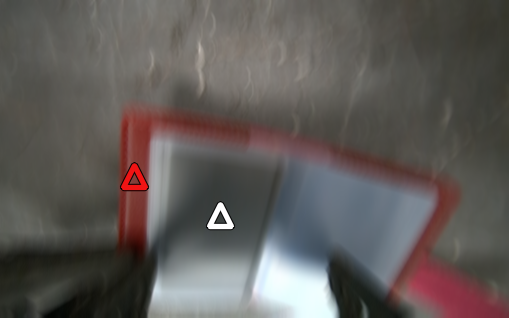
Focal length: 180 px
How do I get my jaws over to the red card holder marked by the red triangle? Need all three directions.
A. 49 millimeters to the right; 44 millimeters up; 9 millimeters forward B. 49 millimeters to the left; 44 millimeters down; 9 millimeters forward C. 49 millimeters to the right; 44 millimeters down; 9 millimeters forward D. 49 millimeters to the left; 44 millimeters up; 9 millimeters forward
D

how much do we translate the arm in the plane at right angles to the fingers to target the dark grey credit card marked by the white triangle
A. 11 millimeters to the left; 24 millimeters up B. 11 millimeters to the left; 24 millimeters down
A

